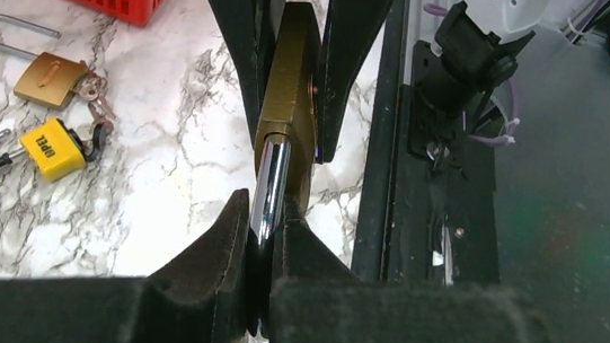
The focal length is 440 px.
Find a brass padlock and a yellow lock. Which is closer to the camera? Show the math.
Brass padlock: pixel (50, 80), depth ~ 42.1 cm
Yellow lock: pixel (52, 144), depth ~ 37.5 cm
Depths: 37.5 < 42.1
Answer: yellow lock
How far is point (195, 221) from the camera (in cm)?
40.2
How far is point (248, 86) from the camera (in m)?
0.143
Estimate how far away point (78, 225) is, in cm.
37.3
